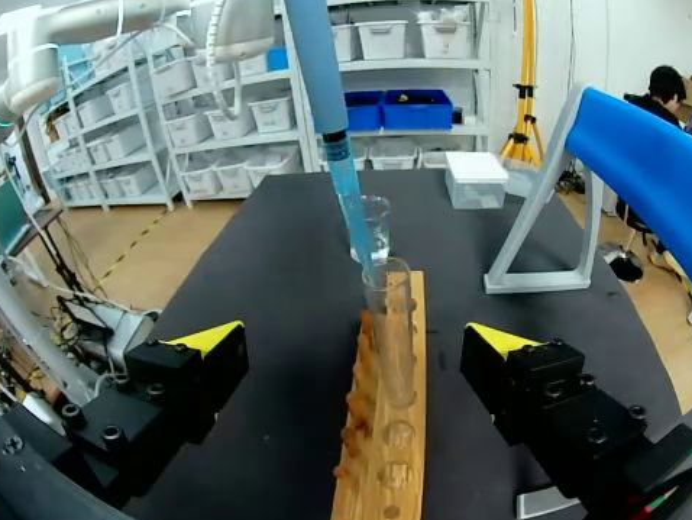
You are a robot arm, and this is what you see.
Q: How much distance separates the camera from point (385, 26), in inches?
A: 51.5 inches
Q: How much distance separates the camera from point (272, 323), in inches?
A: 14.9 inches
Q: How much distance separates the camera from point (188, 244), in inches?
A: 76.4 inches
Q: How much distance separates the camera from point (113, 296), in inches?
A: 61.7 inches
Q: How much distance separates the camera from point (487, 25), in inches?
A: 53.8 inches
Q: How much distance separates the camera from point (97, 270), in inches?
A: 70.6 inches
